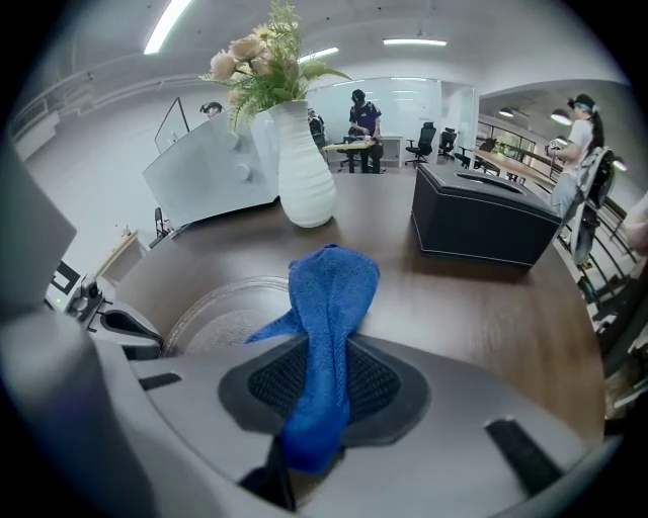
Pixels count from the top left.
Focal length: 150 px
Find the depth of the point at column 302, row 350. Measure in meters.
Its depth is about 0.09m.

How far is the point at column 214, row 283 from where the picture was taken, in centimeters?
22cm or so.

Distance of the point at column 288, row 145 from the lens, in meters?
0.19m, roughly.

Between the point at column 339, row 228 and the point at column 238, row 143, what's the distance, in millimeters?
Close to 296mm.

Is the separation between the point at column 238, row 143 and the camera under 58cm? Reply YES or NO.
YES

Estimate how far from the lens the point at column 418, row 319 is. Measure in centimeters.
14cm from the camera.

